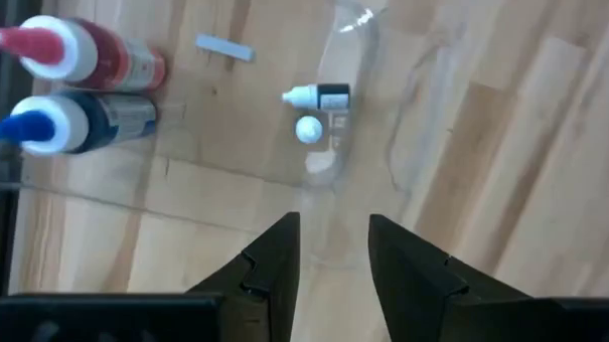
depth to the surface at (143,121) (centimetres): 23
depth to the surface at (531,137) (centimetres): 27
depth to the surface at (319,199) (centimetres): 27
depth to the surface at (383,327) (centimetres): 30
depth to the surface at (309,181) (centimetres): 27
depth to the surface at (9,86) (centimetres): 24
